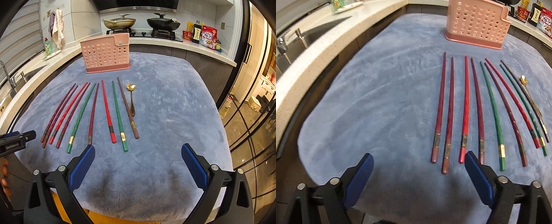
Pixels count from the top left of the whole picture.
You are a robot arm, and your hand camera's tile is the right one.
Taking depth into account, the spot at column 387, row 180 and the pink perforated utensil holder seen at column 476, row 28 are 38.9 centimeters apart.
From the viewpoint of this photo, the blue-grey cloth seen at column 379, row 106 is 20.5 centimeters away.
In this image, the depth of the pink perforated utensil holder seen at column 476, row 28 is roughly 27.3 centimeters.
The distance from the camera to the gold spoon seen at column 525, row 84 comes out to 23.7 centimeters.
A straight line from the spot at column 434, row 103 to the blue-grey cloth seen at column 379, row 106 would be 8.9 centimeters long.
